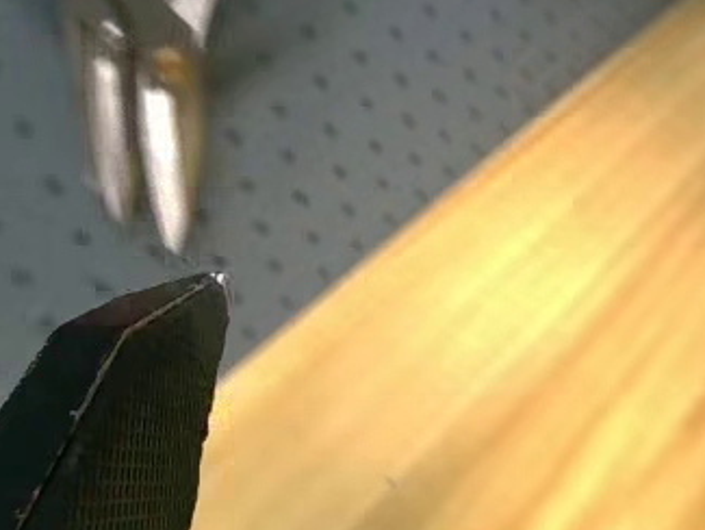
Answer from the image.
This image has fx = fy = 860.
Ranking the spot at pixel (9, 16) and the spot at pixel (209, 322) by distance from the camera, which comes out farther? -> The spot at pixel (9, 16)
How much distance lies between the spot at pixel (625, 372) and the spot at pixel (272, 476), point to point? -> Approximately 156 millimeters
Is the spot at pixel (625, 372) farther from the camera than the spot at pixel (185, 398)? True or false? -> True
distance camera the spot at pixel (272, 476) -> Approximately 359 millimeters
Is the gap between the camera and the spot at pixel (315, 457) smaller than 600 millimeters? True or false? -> True
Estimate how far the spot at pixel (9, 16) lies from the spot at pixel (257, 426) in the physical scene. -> Approximately 198 millimeters
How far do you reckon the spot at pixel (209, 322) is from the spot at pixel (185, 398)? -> Approximately 11 millimeters
